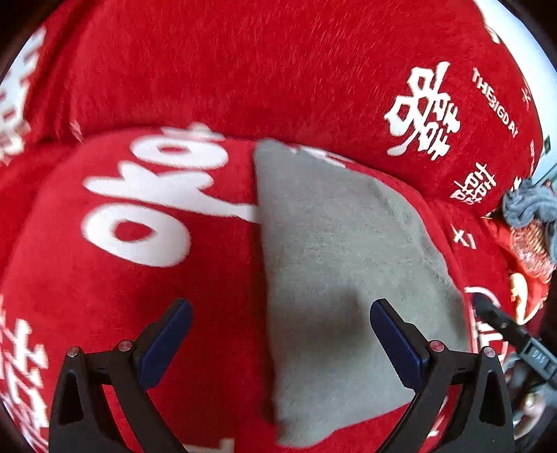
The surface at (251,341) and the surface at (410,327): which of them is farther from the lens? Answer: The surface at (251,341).
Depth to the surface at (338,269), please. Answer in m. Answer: 0.155 m.
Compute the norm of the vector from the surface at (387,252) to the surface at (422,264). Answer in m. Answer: 0.049 m.
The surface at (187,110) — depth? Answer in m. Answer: 0.233 m.
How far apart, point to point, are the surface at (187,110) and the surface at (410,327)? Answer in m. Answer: 0.322 m.
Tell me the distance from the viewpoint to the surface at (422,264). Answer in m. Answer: 0.185 m.
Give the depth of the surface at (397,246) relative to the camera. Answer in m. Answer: 0.190 m.
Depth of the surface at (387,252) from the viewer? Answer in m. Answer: 0.180 m.
